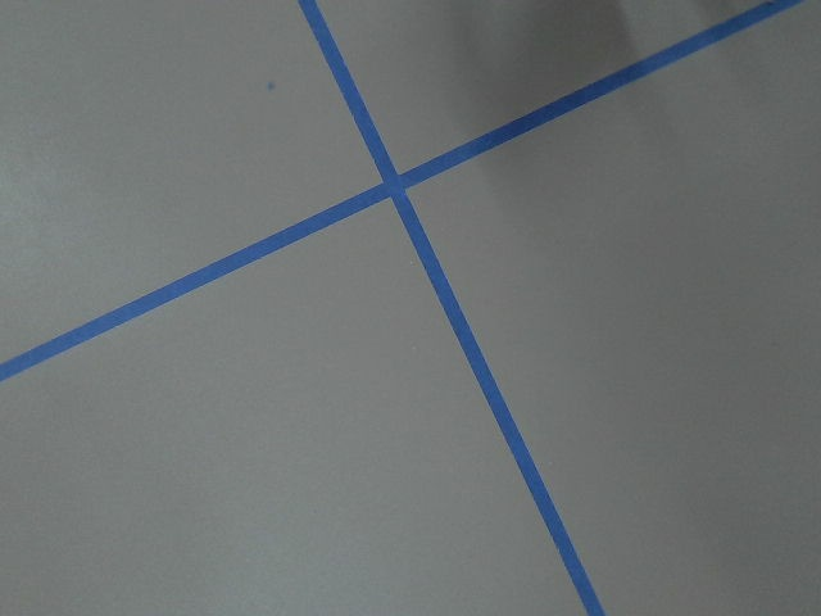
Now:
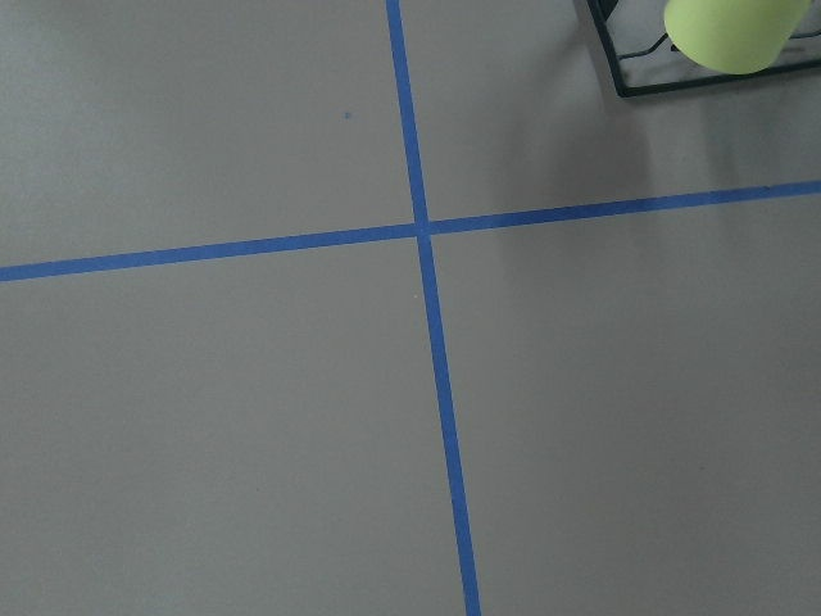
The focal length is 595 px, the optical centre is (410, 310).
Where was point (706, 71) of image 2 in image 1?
out of view
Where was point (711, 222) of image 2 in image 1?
[714, 67]
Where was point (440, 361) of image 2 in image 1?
[459, 322]
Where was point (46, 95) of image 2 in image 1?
out of view
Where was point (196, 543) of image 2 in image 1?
[275, 579]
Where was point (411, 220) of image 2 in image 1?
[379, 180]
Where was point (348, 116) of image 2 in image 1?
[271, 86]
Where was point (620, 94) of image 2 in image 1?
out of view
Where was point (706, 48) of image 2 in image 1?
out of view
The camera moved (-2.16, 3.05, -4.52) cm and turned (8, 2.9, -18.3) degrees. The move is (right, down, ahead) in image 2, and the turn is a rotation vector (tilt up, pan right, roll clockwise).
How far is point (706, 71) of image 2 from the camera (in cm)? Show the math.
Match in image 1: out of view, so can't triangulate
Depth: about 46.2 cm
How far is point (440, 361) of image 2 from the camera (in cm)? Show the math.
Match in image 1: (459, 322)
Lens distortion: small
Corrected for the turn = (459, 322) rotated by (-8, -2.9, 18.3) degrees = (410, 415)
Parallax in y = 415 - 361 = 54 px
Pixels from centre = 415 - 310 = 105 px
Depth = (focal length * move down - pixels from centre * move ahead) / parallax = (595 * 3.05 - 105 * (-4.52)) / 54 = (1814.75 - (-474.6)) / 54 = 2289.35 / 54 = 42.4 cm
